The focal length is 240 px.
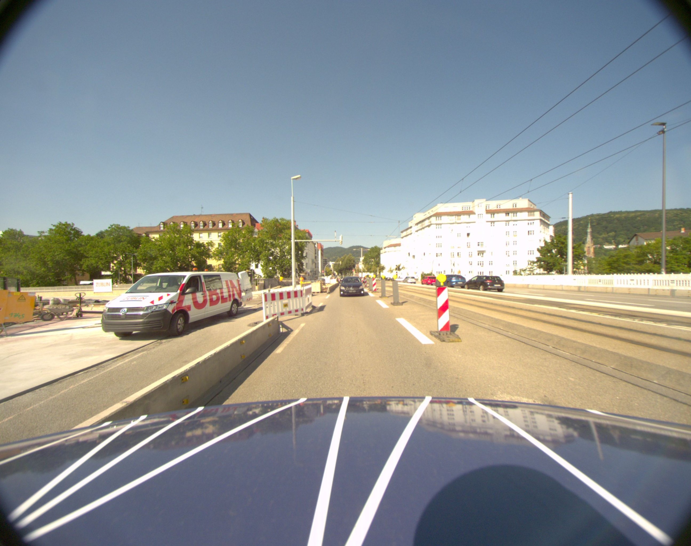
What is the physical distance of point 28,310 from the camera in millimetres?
8154

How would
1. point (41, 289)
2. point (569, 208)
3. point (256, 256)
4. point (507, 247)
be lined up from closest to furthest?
point (569, 208), point (41, 289), point (256, 256), point (507, 247)

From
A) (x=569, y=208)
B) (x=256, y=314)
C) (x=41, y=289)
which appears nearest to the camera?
(x=256, y=314)

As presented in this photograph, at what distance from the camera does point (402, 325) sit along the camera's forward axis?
307 inches

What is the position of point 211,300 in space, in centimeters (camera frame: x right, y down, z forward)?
(-499, 92, 890)

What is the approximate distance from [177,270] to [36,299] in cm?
5893

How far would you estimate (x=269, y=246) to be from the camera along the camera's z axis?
5435 cm

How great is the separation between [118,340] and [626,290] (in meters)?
28.4

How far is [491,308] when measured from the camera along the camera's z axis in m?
9.80

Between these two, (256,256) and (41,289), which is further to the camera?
(256,256)

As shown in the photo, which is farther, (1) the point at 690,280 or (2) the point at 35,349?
(1) the point at 690,280

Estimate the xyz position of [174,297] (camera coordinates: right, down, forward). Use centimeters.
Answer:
(-515, 65, 724)

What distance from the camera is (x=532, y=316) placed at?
777 cm

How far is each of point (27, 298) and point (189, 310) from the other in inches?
224

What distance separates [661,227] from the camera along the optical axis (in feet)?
57.9

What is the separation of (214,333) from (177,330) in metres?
0.98

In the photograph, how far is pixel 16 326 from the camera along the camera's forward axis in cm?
810

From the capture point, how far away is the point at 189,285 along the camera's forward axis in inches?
337

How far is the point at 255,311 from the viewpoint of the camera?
12083mm

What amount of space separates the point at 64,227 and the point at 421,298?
91546 millimetres

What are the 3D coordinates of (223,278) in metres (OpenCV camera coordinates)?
(-5.16, 0.13, 10.12)

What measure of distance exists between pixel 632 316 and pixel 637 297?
1249cm

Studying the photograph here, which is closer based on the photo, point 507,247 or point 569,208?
point 569,208
